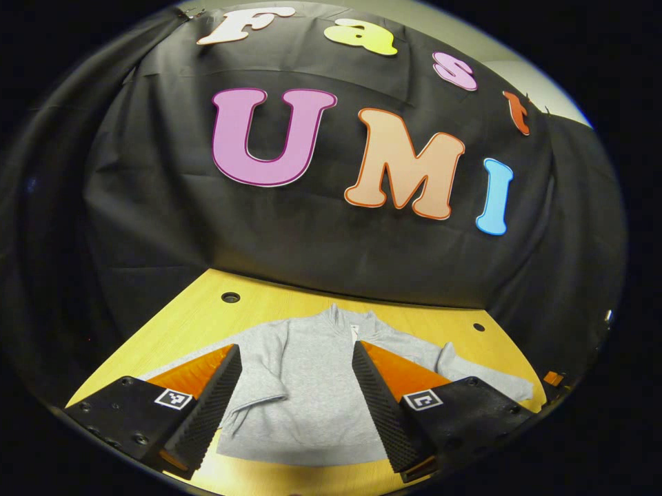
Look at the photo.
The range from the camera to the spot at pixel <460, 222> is 56.4 cm.
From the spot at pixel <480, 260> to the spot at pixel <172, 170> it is 97.9 cm.
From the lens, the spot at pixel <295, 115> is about 42.6 cm away.
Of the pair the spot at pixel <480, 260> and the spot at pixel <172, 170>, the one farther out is the spot at pixel <480, 260>.
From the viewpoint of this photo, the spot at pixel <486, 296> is 67.1 cm away.
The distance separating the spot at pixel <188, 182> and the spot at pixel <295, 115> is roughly 34.8 cm.
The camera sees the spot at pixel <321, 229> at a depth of 57.1 cm.
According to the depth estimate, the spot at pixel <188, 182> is 48.8 cm from the camera.
